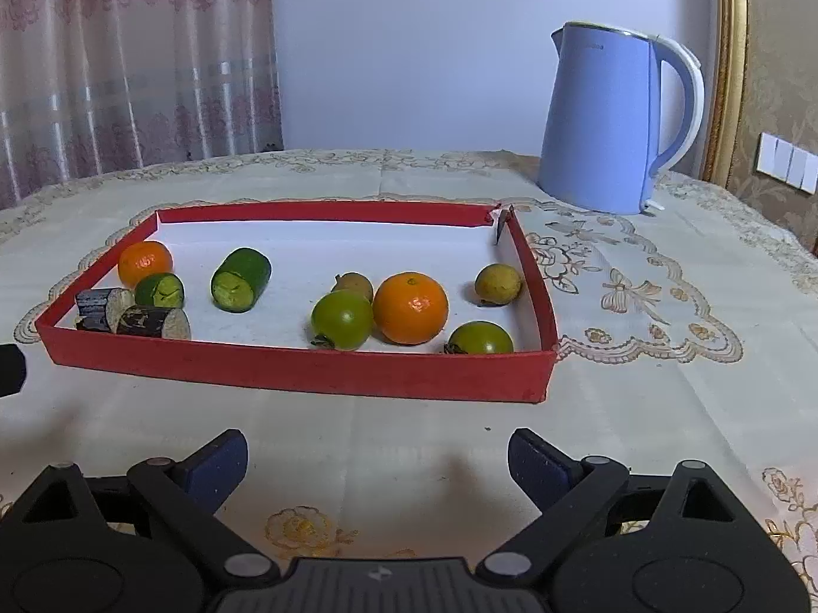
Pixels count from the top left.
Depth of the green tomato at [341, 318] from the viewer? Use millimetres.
236 millimetres or so.
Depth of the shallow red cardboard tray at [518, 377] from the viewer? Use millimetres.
207 millimetres or so.
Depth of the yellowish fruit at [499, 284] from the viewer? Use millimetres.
272 millimetres or so.
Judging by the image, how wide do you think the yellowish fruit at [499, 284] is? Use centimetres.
Something like 3.0 centimetres.
